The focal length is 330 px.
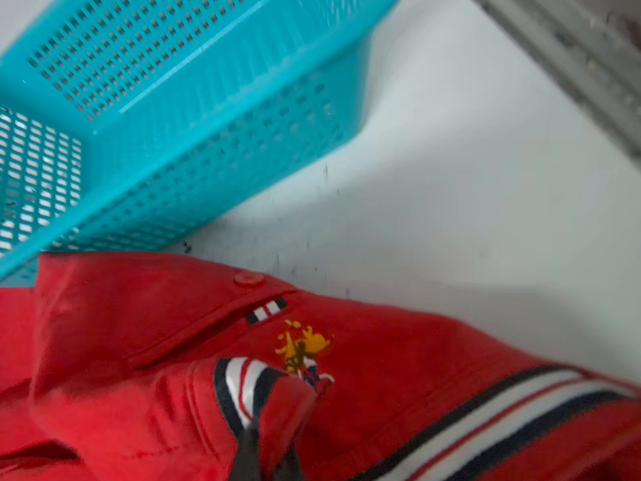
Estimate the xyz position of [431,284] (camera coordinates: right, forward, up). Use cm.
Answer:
(6.1, 20.1, -2.4)

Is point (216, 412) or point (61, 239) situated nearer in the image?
point (216, 412)

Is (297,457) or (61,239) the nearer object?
(297,457)

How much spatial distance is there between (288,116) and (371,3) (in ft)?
0.202

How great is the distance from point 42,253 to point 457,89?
0.289 meters

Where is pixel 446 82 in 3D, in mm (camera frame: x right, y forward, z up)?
(81, 244, 98)

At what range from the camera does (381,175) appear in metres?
0.234

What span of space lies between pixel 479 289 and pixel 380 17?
134mm

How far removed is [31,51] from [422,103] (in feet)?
1.174

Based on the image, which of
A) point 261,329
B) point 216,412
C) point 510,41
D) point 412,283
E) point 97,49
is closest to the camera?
point 216,412

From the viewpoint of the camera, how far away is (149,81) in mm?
347

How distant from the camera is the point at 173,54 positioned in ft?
1.103

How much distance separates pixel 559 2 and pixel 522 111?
0.442ft

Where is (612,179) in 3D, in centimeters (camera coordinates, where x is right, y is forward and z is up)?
(14.3, 19.4, 2.7)

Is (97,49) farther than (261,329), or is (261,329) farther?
(97,49)

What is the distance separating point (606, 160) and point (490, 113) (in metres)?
0.061

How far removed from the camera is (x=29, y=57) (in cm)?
28.6

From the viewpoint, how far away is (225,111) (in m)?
0.158

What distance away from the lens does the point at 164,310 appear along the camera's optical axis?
0.609 feet

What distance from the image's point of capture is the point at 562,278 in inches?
7.26

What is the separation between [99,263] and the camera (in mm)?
188

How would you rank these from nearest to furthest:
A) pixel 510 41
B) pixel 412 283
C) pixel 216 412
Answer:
pixel 216 412 → pixel 412 283 → pixel 510 41

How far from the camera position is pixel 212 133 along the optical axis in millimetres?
162
